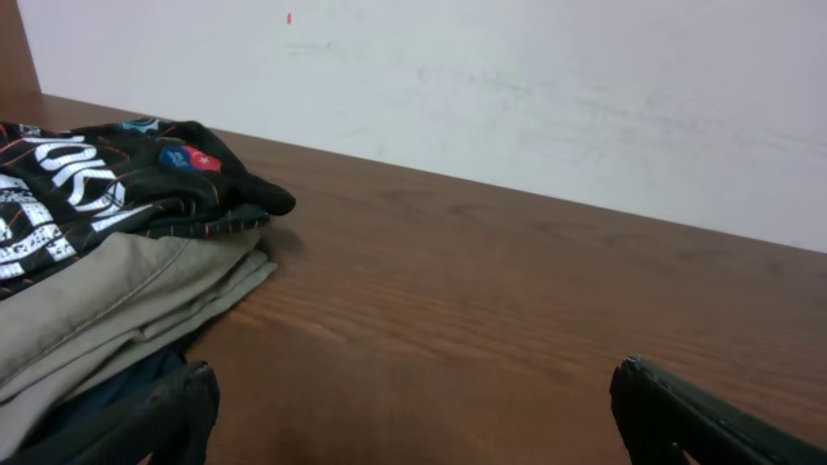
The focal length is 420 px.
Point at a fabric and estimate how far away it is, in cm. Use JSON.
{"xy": [147, 286], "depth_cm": 24.0}
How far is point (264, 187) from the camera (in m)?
0.311
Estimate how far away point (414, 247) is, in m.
0.444
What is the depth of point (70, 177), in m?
0.256
